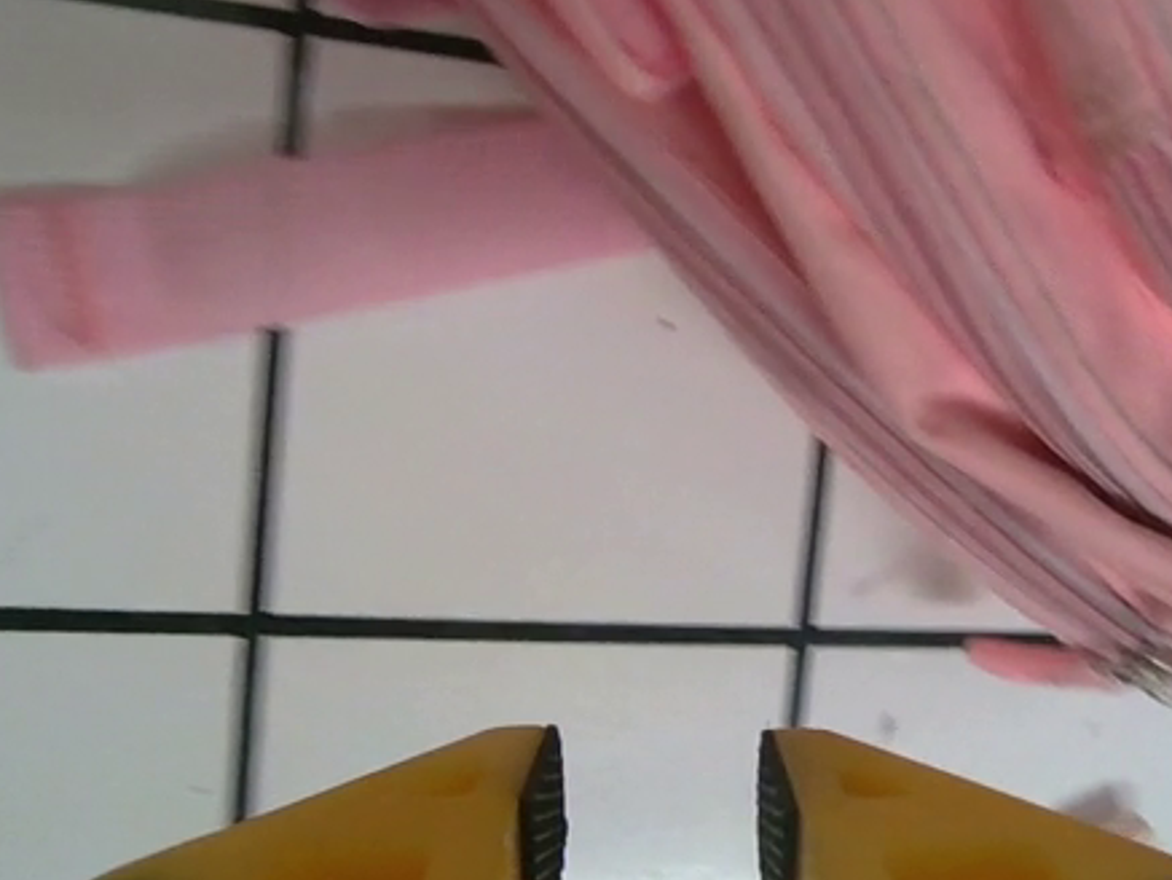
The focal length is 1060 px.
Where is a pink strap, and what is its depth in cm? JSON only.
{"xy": [301, 240], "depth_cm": 17.4}
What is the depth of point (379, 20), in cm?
16.7
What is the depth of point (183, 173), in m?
0.17
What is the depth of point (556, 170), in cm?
18.2
